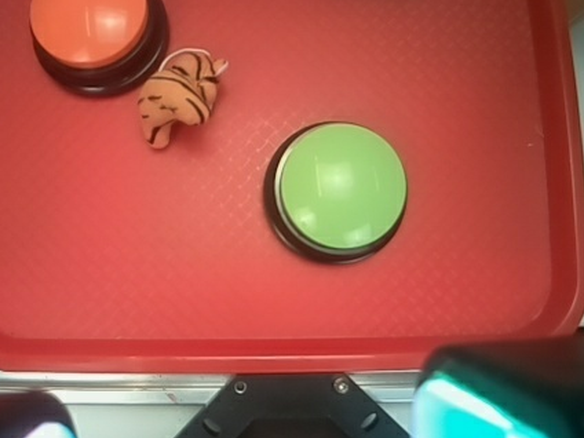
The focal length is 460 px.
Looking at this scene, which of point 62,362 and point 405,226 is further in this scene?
point 405,226

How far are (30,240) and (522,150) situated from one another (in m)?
0.318

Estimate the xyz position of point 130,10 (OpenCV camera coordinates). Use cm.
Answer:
(-9.3, -12.1, 25.9)

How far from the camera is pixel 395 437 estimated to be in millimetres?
255

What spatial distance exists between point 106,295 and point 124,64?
139 millimetres

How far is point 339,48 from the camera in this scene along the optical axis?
30.1 cm

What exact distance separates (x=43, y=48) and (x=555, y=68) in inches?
12.54

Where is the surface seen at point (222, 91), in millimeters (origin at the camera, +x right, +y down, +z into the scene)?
(-44, -81, 291)

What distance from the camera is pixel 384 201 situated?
0.845 ft

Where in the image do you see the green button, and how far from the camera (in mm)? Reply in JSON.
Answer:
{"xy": [339, 186], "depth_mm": 255}

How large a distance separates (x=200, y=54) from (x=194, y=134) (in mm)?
48

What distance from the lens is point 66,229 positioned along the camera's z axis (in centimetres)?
27.0

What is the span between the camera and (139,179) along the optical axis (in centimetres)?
27.9

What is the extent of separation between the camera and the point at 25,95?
0.277 m

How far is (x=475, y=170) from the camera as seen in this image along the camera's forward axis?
0.299 m

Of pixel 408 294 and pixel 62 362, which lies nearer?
pixel 62 362

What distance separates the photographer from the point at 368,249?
261 mm
